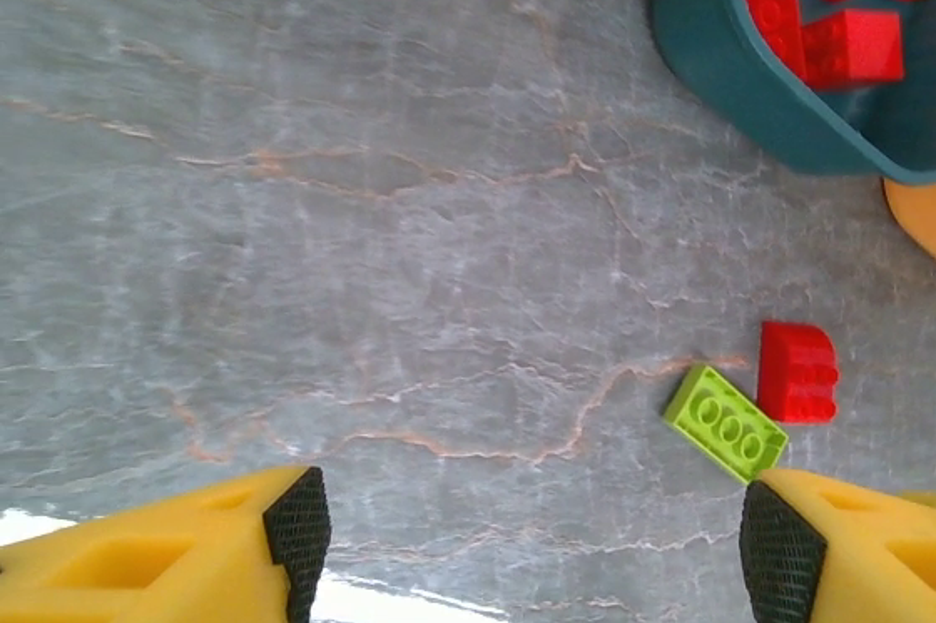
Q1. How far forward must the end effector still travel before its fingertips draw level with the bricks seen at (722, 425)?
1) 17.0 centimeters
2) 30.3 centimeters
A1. 1

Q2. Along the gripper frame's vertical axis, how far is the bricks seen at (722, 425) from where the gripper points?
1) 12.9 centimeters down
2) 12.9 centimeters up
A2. 1

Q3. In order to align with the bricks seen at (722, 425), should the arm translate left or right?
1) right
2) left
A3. 1

